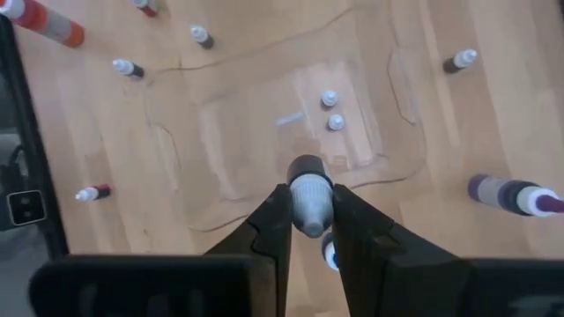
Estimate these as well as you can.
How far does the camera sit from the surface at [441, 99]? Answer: ~14.3 inches
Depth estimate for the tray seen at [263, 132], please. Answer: ~15.1 inches
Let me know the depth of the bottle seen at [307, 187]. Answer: ~3.9 inches
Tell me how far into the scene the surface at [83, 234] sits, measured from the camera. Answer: ~16.1 inches
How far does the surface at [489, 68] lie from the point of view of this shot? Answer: ~14.1 inches
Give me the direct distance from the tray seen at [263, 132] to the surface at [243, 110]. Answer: ~1.6 inches
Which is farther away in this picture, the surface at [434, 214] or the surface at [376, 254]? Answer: the surface at [434, 214]
